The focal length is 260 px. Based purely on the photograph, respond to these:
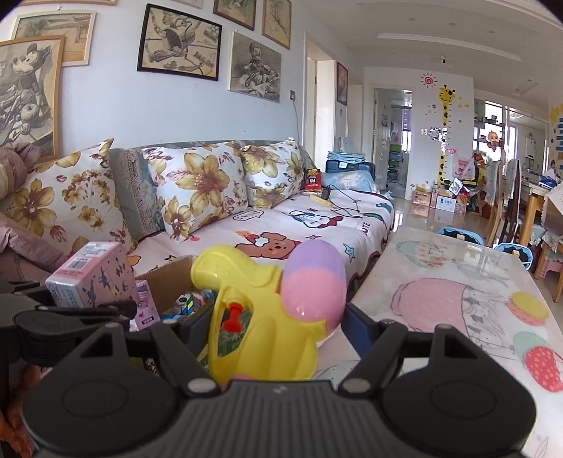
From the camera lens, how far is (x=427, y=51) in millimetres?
2175

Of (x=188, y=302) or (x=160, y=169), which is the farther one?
(x=160, y=169)

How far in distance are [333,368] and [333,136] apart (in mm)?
2689

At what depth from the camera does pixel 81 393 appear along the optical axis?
1.62 inches

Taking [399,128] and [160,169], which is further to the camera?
[399,128]

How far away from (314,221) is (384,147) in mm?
3325

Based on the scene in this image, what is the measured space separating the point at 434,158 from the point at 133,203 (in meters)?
3.740

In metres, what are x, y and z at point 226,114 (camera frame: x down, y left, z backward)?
(-0.747, 0.298, -1.325)

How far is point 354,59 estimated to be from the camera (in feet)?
9.167

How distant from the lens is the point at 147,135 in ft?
3.152

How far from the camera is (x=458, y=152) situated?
2.918m

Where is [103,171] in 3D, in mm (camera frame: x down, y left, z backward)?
(-233, 541, -650)

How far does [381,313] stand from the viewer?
45.4cm

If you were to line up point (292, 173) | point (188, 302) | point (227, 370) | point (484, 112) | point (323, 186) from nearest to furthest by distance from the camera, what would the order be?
point (227, 370)
point (188, 302)
point (292, 173)
point (323, 186)
point (484, 112)

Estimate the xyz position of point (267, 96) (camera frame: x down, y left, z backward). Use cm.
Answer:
(-101.4, 8.3, -155.6)

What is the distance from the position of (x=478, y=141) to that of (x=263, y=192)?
12.781ft

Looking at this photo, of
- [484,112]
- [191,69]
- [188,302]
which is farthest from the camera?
[484,112]

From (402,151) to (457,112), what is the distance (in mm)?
1266

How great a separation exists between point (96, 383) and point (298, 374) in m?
0.080

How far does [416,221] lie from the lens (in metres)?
2.791

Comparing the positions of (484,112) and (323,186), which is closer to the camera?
(323,186)

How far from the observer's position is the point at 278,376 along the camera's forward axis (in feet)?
0.329

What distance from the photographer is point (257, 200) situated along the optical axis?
4.353ft
